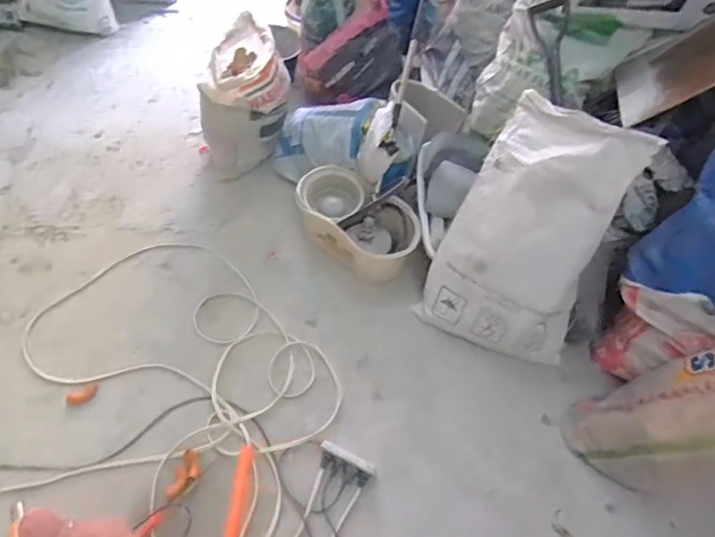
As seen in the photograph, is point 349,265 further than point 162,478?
Yes

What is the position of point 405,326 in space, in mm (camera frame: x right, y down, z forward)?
(156, 190, 1786)

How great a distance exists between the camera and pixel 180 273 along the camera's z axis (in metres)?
1.97

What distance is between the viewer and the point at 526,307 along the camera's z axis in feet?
5.53

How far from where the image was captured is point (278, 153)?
2192 millimetres

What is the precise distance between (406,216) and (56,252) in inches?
50.12

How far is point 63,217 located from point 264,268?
2.668 ft

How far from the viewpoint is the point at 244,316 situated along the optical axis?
5.913ft

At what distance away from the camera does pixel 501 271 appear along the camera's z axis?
1.65m

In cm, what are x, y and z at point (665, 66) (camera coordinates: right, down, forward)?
(112.3, -73.9, 203.0)

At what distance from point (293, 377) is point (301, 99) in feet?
5.10

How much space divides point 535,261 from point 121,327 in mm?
1289

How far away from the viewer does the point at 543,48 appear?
1.80 meters

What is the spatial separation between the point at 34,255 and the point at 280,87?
1.08 meters

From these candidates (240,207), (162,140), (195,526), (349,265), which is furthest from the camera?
(162,140)

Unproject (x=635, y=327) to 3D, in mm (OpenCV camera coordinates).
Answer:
(825, 174, 1645)

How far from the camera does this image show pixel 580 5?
183.7 cm

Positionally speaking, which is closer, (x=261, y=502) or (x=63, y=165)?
(x=261, y=502)

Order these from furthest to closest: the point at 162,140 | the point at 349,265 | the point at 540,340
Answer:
the point at 162,140 → the point at 349,265 → the point at 540,340

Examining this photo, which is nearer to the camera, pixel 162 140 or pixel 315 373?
pixel 315 373

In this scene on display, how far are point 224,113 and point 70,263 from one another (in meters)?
0.80

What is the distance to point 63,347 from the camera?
1647 millimetres

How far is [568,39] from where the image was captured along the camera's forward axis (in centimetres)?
179.1
